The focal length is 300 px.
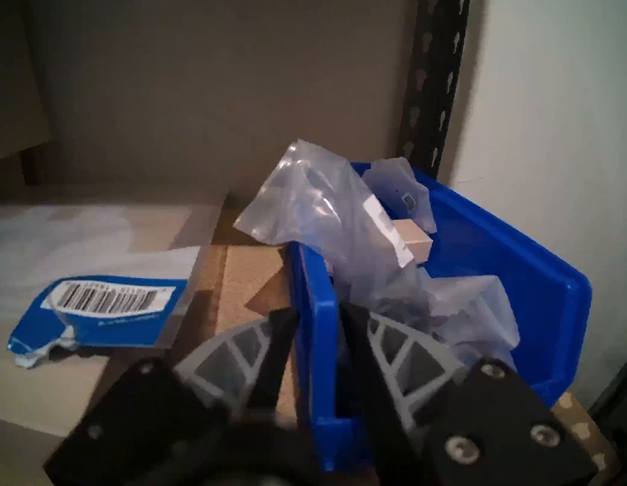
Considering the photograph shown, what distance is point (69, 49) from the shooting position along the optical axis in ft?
0.812

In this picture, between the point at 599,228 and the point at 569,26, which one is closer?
the point at 569,26

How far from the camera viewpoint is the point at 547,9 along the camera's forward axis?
262 millimetres

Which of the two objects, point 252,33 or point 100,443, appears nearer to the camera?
point 100,443

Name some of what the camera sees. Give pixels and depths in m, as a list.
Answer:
- flat tan box (249, 266): 0.226 m
- blue case (522, 263): 0.126 m
- blue-and-white barcoded packet (104, 304): 0.102 m

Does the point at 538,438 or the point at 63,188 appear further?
the point at 63,188

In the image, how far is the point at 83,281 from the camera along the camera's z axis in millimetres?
108

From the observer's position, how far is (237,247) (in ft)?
0.822

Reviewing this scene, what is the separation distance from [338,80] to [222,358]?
298mm

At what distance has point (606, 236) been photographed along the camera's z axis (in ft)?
1.414

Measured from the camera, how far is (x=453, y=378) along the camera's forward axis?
0.233 feet

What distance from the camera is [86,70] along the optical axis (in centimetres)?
26.2

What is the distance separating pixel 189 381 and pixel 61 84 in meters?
0.373

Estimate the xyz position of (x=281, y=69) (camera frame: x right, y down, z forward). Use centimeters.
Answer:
(-3.3, -17.8, 28.5)

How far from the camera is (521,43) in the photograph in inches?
11.19

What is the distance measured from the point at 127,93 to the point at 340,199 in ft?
0.955

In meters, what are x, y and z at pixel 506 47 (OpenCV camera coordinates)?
(0.223, -0.225, 0.286)

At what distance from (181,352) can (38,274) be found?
7.9 centimetres
